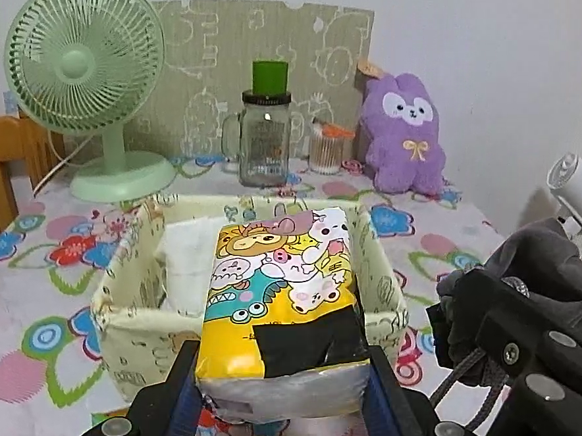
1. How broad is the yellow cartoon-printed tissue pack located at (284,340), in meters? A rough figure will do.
0.05 m
